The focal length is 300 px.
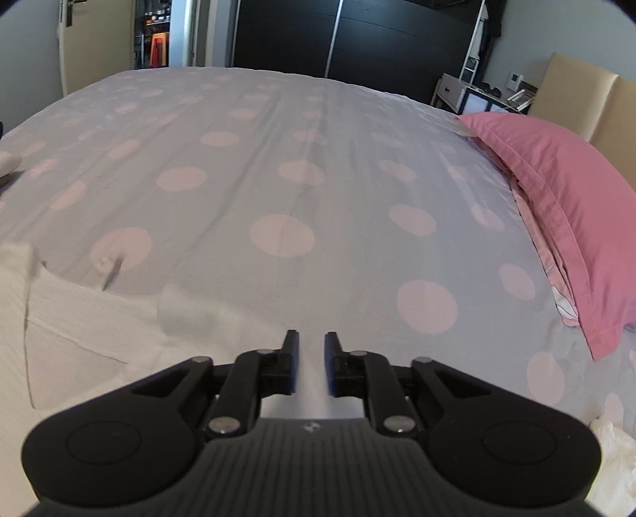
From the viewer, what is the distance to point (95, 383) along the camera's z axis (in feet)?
0.567

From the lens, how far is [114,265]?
0.253 m

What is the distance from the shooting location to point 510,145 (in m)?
0.583

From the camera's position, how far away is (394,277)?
31.4 cm

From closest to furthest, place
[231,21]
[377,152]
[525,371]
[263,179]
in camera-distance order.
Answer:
[525,371] → [263,179] → [377,152] → [231,21]

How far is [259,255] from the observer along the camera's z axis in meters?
0.300

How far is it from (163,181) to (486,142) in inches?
30.23

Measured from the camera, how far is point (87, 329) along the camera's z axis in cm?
19.9

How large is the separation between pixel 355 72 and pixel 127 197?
1917mm

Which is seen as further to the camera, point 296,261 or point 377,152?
point 377,152

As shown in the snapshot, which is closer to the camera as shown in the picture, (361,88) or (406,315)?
(406,315)

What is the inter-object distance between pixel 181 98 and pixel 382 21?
5.232 feet

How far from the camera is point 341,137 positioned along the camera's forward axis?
1.825ft

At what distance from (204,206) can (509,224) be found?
508 mm

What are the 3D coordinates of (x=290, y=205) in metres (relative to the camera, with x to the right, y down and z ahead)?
(-0.032, -0.079, 0.367)

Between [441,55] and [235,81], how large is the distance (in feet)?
5.052

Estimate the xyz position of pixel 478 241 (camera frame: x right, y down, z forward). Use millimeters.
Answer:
(242, -41, 400)

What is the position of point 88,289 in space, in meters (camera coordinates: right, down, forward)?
(-0.220, 0.020, 0.226)

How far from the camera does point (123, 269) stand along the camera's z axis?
25.2 centimetres

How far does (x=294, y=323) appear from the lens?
9.95 inches

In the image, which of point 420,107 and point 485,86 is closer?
point 420,107

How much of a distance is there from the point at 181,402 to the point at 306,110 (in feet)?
2.344

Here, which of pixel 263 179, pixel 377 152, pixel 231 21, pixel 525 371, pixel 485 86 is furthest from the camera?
pixel 231 21
